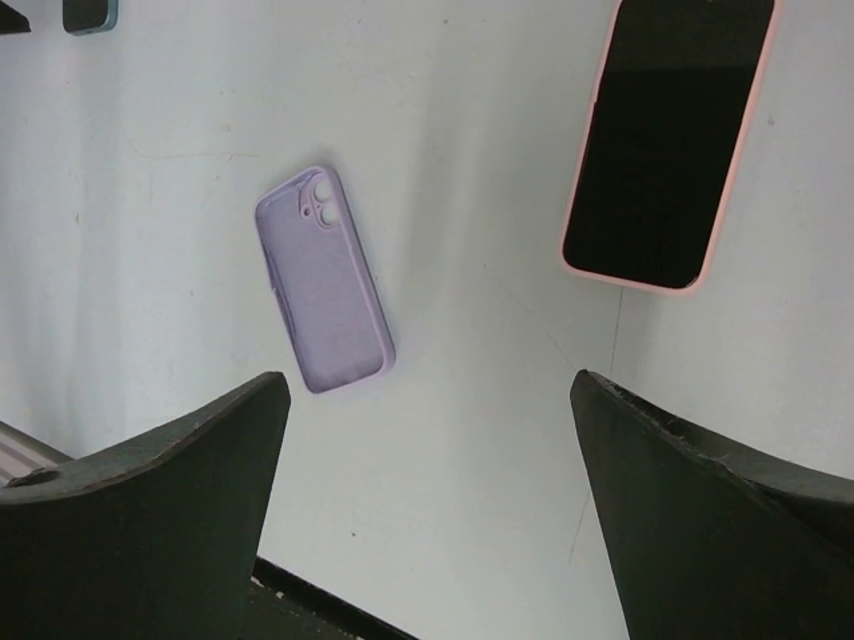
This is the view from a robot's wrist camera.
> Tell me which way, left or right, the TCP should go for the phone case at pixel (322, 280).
Left, I think.
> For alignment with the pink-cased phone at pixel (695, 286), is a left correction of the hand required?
no
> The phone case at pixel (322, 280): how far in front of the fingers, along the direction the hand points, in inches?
7 in in the pointing direction.
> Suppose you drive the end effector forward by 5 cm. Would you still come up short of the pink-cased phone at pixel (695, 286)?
yes
